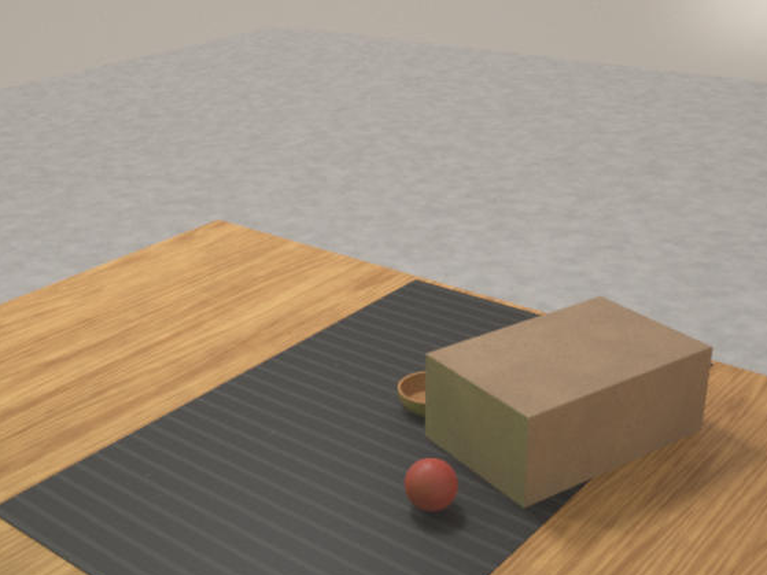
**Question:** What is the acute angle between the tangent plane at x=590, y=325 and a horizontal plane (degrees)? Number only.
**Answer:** 0

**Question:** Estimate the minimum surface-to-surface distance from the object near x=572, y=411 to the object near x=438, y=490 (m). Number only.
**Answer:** 0.039

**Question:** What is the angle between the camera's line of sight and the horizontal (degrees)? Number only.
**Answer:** 24

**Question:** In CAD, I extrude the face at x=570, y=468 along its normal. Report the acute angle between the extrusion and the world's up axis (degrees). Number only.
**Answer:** 90

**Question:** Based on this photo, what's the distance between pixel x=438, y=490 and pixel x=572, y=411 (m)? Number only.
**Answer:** 0.126

